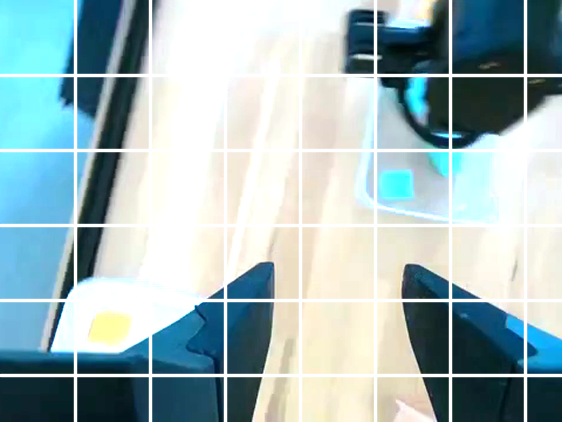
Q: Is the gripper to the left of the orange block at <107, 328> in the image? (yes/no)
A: No.
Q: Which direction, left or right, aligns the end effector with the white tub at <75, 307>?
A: left
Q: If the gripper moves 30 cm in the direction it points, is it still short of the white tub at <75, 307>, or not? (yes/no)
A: No.
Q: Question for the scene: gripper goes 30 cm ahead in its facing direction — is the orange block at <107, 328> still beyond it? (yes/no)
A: No.
